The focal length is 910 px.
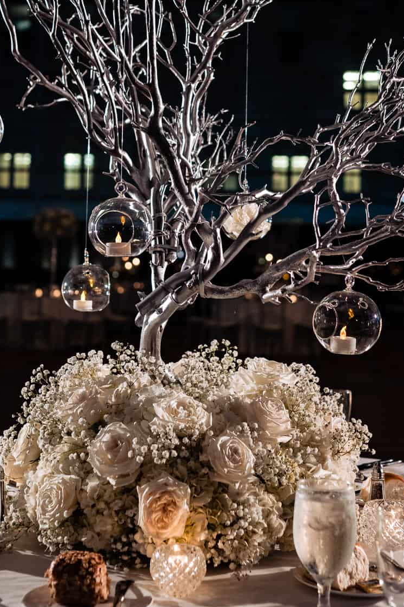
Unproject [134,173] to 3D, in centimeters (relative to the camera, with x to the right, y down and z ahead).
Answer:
(-16, -32, 219)

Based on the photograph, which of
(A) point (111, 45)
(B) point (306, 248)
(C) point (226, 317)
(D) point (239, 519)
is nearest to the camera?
(D) point (239, 519)

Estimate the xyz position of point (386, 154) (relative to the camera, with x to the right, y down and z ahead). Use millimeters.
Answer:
(2327, -1873, 11271)

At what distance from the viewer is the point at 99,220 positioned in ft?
7.21

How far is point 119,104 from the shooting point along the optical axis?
82.1 inches

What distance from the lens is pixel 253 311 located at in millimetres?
10774

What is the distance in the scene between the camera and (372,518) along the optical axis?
64.7 inches

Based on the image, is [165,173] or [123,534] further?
[165,173]

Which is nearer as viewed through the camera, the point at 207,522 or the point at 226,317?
the point at 207,522

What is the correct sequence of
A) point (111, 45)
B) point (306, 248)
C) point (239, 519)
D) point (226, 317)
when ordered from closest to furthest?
point (239, 519) < point (306, 248) < point (111, 45) < point (226, 317)

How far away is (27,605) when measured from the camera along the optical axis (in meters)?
1.47

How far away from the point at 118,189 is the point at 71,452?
82cm

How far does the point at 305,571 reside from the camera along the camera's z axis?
1.63 meters

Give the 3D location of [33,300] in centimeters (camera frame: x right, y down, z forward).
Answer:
(-204, -4, 1111)

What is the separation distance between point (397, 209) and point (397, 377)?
7959 mm

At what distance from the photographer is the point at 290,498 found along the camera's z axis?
1.72 meters

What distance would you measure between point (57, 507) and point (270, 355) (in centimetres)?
971

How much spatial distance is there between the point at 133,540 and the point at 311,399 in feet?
1.50

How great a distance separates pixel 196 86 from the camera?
213cm

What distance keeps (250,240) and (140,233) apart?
1.08 feet

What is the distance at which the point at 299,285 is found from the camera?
6.55 ft

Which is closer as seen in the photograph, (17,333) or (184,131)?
(184,131)

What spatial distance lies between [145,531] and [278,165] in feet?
34.7
